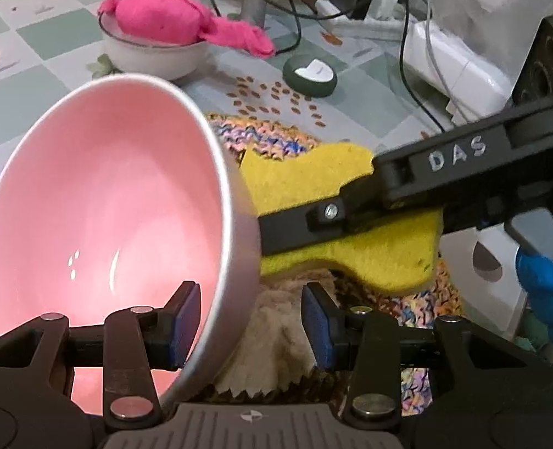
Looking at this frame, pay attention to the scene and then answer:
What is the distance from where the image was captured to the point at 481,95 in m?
0.412

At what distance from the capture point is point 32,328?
83 millimetres

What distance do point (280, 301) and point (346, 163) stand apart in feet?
0.342

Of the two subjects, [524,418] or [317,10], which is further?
[317,10]

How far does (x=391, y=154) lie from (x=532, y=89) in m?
0.121

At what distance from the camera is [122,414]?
59 mm

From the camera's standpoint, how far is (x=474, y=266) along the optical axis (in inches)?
13.03

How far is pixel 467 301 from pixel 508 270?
0.238 ft

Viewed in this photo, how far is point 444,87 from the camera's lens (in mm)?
435

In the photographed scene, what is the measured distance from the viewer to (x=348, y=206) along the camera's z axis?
0.541 feet

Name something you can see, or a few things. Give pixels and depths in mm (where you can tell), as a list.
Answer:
- yellow sponge (380,254): 173 mm
- pink bowl (111,215)
- white bowl (155,61): 321 mm

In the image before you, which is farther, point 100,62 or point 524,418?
point 100,62

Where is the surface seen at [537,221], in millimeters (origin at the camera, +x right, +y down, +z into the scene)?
(120, 1, 162)

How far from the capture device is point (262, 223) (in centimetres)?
18.5

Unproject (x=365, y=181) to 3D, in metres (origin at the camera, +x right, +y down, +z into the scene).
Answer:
(0.034, -0.016, 0.155)

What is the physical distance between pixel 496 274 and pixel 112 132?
326 millimetres

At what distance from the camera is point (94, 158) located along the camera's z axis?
19.1cm

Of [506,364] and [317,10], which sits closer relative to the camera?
[506,364]
